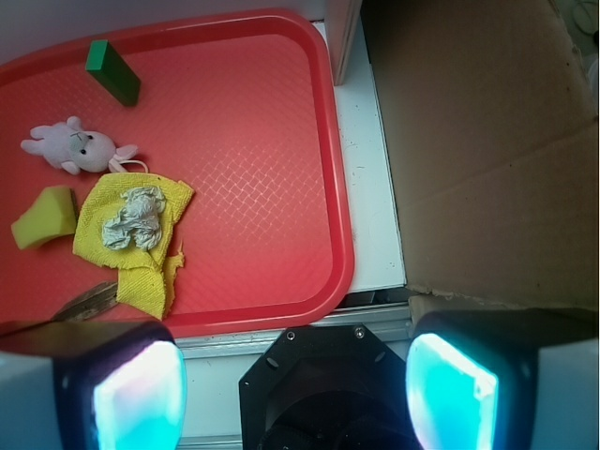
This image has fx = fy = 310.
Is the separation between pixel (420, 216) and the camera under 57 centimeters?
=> Yep.
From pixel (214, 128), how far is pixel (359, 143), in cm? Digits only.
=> 14.3
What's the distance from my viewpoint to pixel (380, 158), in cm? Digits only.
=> 29.9
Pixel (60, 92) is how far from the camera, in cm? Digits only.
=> 30.8
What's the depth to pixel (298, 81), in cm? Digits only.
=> 30.5
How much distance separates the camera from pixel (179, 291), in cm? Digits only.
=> 28.7
